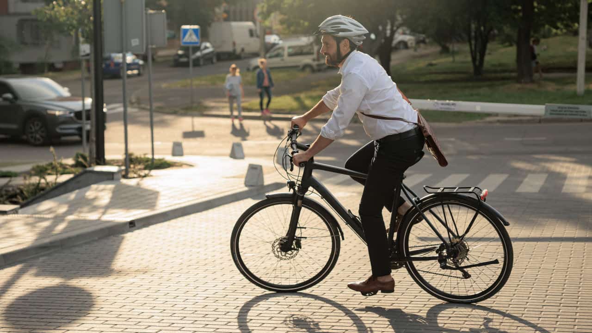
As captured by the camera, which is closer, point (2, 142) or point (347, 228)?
point (347, 228)

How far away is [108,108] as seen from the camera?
3008 cm

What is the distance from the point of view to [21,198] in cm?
1138

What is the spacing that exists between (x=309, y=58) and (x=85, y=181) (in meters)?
37.0

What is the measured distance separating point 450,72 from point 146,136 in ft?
79.5

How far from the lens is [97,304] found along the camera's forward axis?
5.78 m

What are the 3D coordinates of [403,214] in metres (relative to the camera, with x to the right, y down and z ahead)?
(0.72, 0.32, 5.71)

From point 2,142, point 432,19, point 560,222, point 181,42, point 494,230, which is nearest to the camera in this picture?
point 494,230

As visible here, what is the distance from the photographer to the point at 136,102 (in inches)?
1255

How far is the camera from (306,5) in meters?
35.1

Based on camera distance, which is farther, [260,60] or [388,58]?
[388,58]

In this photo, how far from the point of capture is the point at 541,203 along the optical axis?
9.82 metres

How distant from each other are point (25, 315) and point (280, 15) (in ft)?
120

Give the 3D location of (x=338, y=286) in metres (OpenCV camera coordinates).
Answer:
(0.31, 0.87, 6.21)

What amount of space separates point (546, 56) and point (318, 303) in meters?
46.1

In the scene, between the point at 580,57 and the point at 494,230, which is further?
the point at 580,57

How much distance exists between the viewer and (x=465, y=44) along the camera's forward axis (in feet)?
233

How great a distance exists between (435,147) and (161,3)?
6245cm

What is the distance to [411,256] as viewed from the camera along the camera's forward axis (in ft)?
18.9

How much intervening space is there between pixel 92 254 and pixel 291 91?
26.6 meters

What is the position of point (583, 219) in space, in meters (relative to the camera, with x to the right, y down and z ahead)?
(2.96, 0.55, 8.74)

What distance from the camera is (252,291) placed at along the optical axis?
6.11 m

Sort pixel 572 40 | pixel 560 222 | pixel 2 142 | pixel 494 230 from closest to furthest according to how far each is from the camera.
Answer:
pixel 494 230 < pixel 560 222 < pixel 2 142 < pixel 572 40
